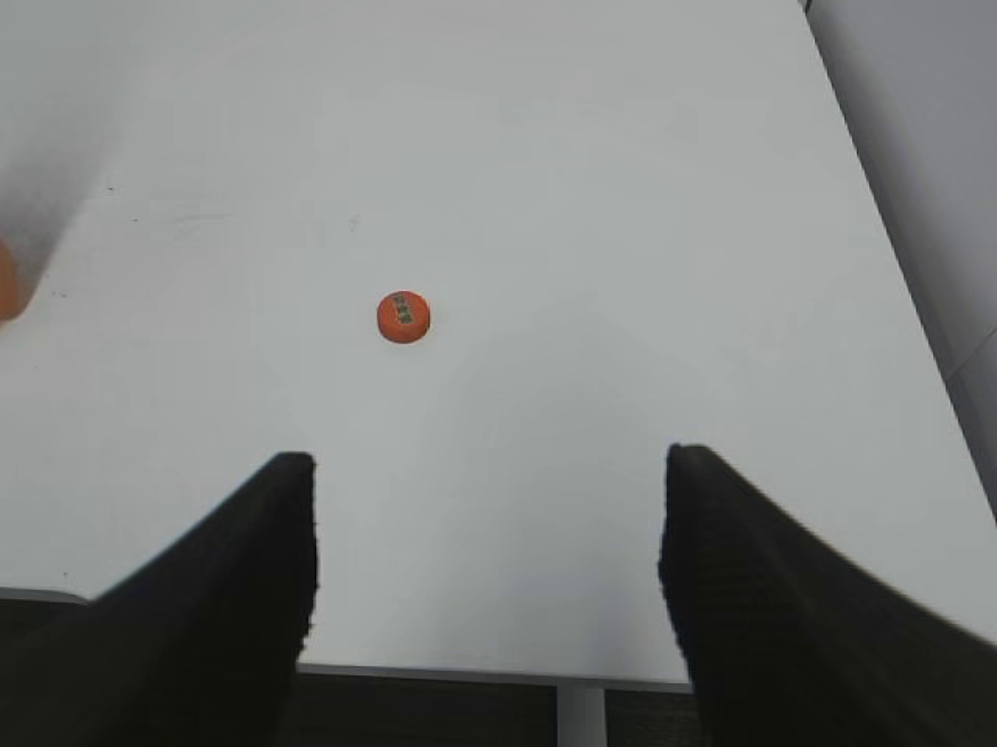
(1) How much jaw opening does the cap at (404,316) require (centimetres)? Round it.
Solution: 3 cm
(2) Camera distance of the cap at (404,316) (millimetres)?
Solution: 419 mm
